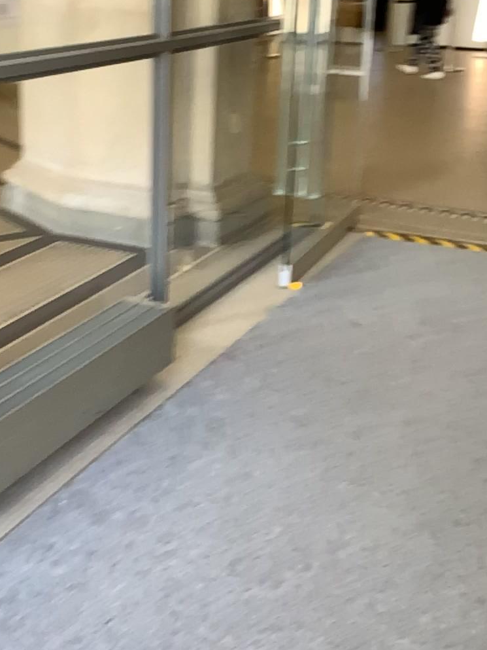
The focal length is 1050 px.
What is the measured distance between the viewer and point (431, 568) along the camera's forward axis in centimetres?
270

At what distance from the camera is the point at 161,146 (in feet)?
13.0

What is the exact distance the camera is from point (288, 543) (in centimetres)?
278

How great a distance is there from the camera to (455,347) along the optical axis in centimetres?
417

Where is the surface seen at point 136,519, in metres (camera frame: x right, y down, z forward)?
(-0.29, 0.52, 2.86)

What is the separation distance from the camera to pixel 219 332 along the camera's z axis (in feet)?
13.9

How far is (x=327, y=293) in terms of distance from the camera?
4.71 m

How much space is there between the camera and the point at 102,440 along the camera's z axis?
329cm

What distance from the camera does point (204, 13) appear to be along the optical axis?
15.0 feet

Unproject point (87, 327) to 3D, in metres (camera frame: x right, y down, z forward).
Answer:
(-0.50, 0.01, 3.36)

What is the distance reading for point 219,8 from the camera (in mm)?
4654

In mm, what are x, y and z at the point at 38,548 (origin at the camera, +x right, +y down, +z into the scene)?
(-524, 570, 2695)
